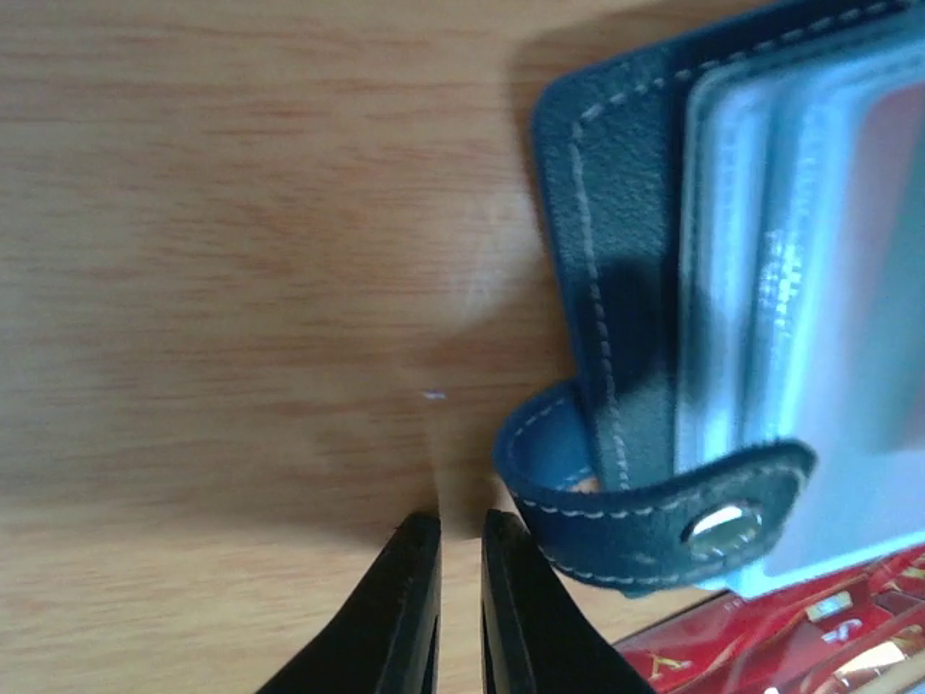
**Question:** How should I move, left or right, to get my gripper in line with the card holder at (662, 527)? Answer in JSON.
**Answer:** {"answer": "right"}

